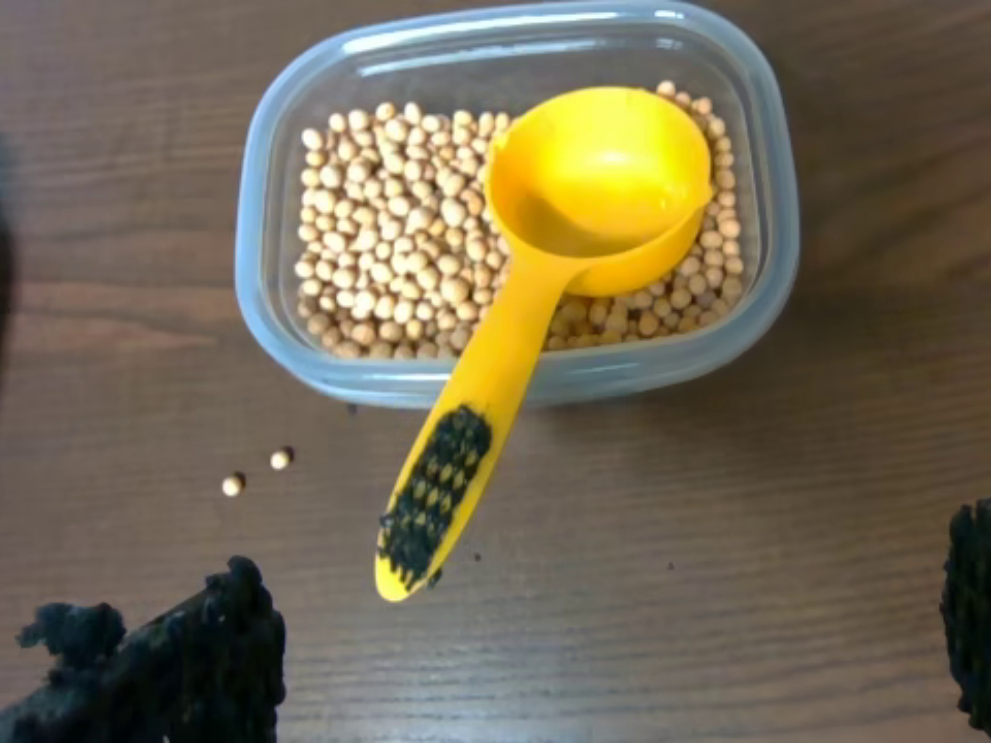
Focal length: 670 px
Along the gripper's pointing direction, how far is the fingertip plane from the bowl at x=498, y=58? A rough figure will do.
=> Roughly 16 cm.
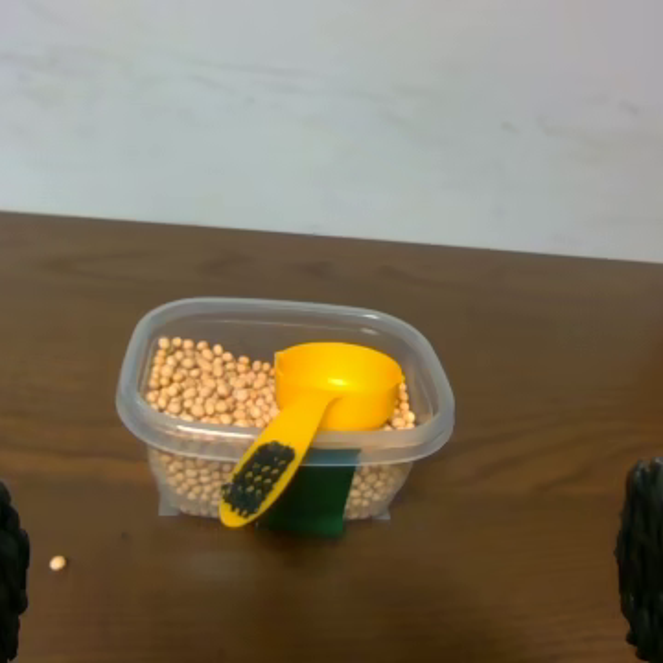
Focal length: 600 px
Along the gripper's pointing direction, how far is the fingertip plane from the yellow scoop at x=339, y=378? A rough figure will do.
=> Roughly 20 cm.
